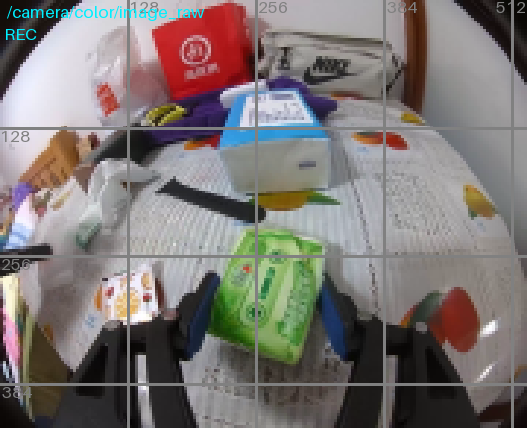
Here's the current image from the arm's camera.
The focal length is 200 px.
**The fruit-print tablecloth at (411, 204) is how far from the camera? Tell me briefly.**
154mm, roughly.

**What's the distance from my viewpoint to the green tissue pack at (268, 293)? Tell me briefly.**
Roughly 96mm from the viewpoint.

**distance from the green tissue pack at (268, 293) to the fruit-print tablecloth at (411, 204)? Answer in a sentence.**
I'd say 154mm.

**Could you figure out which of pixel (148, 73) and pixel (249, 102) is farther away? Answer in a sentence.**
Pixel (148, 73) is deeper.

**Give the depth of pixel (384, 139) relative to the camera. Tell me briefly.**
232mm or so.

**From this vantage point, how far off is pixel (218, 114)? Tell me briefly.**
About 264mm.

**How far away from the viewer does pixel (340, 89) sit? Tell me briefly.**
372mm, roughly.

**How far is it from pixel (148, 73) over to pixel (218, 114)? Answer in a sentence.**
I'd say 440mm.

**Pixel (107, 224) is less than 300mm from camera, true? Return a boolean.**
True

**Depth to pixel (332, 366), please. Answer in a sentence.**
I'd estimate 88mm.

